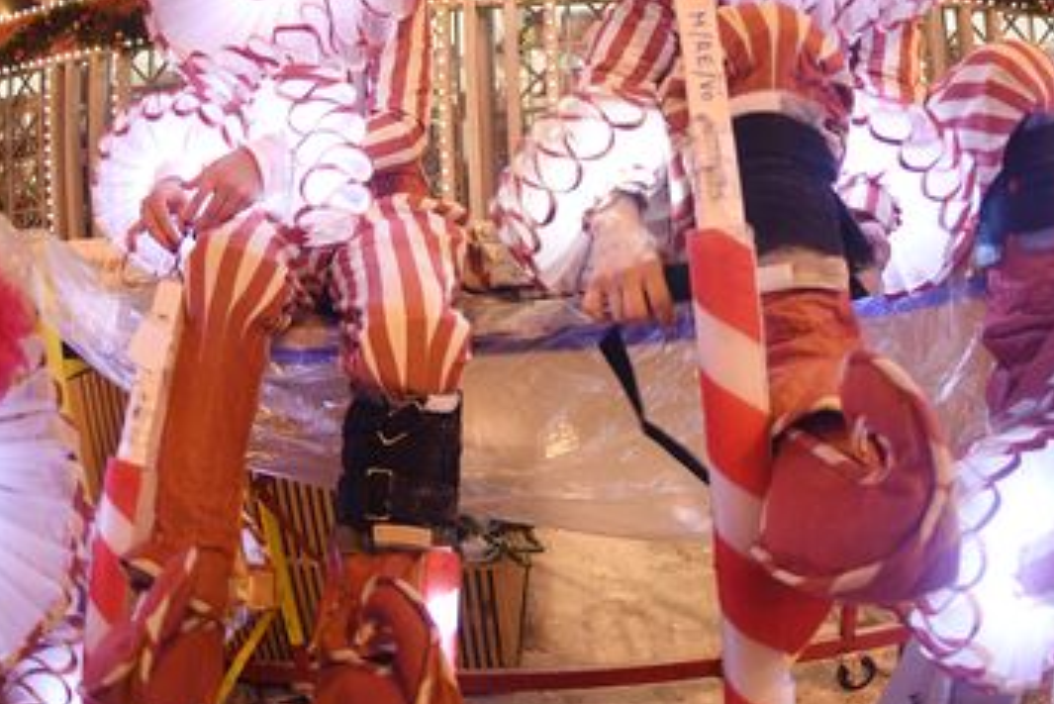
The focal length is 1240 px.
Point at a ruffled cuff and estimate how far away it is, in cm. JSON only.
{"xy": [993, 559], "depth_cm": 129.0}
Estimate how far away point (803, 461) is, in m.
1.17
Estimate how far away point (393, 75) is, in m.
1.93
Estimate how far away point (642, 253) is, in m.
1.42
